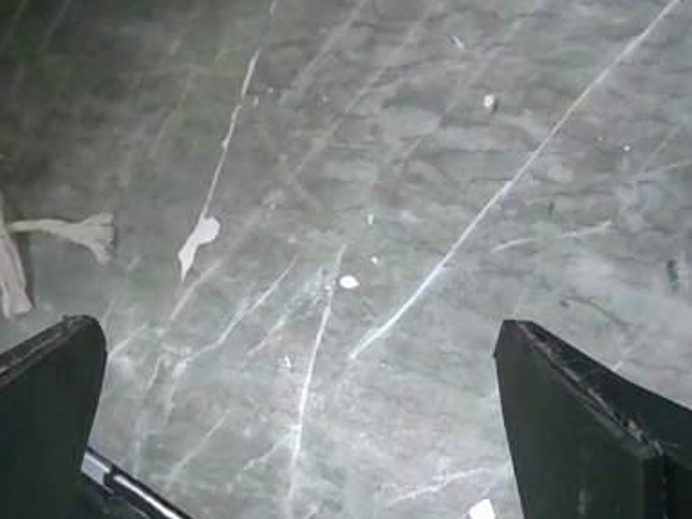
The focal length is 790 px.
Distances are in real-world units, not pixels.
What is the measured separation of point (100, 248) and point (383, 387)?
0.563 ft

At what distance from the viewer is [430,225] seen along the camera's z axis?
0.322 meters

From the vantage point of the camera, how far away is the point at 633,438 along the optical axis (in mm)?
85

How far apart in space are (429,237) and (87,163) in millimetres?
197

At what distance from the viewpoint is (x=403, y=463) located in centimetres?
32.3

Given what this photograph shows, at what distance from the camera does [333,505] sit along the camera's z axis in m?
0.337

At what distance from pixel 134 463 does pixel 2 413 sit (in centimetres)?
30.0

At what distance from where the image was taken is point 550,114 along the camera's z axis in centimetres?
30.1

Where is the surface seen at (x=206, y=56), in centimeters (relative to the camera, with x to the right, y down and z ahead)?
(-6.8, -9.8, 37.7)

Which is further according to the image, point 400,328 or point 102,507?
point 102,507

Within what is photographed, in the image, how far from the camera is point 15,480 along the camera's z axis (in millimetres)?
108

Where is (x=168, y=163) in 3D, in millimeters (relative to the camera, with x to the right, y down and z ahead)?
(-88, -47, 385)

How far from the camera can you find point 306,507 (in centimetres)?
34.3

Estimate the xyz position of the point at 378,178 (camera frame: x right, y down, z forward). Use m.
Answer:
(0.014, -0.035, 0.333)

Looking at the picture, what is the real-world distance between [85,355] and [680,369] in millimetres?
215

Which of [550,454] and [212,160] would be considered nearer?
[550,454]

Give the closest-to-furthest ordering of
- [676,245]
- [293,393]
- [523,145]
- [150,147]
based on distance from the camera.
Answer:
[676,245]
[523,145]
[293,393]
[150,147]

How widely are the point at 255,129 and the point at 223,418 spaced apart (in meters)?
0.135

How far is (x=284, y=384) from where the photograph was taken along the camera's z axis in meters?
0.351

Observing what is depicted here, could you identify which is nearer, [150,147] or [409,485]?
[409,485]

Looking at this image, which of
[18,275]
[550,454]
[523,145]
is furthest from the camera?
[18,275]

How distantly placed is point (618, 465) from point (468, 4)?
0.263 meters

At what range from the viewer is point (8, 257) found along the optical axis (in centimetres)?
43.4
